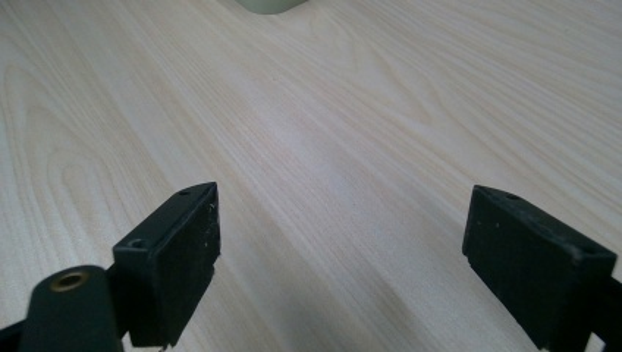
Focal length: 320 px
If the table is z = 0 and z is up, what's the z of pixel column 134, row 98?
Relative to the table, the height of pixel column 134, row 98 is 0.0 cm.
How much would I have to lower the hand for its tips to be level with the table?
To bring its tips level with the table, the hand must descend 3.5 cm.
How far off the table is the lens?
The camera is 13.5 cm above the table.
